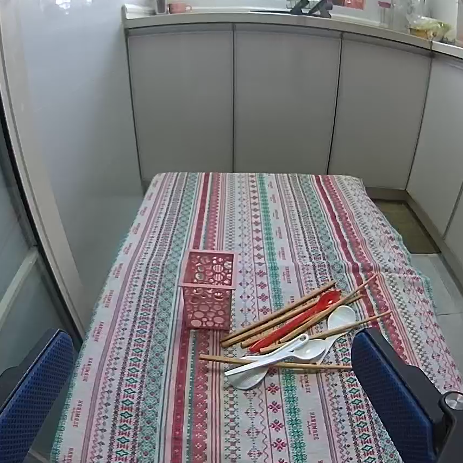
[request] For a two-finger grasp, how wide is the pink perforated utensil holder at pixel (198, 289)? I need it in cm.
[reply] 6.9 cm
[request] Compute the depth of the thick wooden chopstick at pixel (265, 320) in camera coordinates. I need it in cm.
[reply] 51.8 cm
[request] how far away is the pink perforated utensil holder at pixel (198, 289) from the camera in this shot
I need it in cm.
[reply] 45.3 cm
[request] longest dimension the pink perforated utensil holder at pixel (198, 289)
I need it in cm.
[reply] 12.1 cm
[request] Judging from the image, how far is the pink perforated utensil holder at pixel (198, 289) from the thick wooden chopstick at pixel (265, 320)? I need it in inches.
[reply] 5.4 in
